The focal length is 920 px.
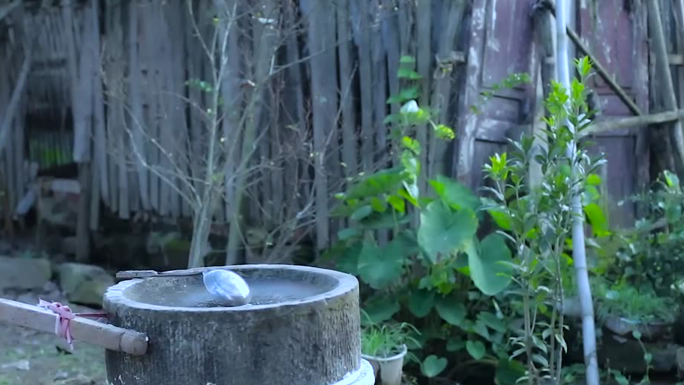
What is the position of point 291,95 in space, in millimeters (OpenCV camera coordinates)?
(-328, -626, 5929)

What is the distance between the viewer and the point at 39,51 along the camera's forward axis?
761cm

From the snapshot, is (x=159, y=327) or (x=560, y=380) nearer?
(x=159, y=327)

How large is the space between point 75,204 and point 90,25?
1.56m

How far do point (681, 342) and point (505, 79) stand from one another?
1728mm

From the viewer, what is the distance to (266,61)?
5.43 metres

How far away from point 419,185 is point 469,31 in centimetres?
94

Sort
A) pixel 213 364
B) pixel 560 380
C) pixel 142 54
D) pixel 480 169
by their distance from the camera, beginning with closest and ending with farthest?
pixel 213 364
pixel 560 380
pixel 480 169
pixel 142 54

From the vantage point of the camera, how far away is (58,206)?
7840 mm

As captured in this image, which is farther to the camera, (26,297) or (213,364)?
(26,297)

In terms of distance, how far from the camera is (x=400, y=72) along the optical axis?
5310 mm

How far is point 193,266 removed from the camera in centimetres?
536

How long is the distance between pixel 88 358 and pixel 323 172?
183 centimetres

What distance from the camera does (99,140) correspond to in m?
7.04

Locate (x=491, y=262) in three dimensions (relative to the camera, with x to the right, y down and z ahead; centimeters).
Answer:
(81, 38, 504)

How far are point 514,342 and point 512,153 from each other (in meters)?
0.96

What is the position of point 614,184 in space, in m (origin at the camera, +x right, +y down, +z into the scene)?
(1.79, -0.05, 6.07)

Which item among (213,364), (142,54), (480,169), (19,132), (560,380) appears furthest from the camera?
(19,132)

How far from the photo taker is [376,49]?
559 centimetres

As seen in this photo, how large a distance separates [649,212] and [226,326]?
13.6 ft

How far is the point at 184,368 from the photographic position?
2.49 meters

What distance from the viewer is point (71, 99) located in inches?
293

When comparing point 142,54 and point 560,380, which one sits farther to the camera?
point 142,54
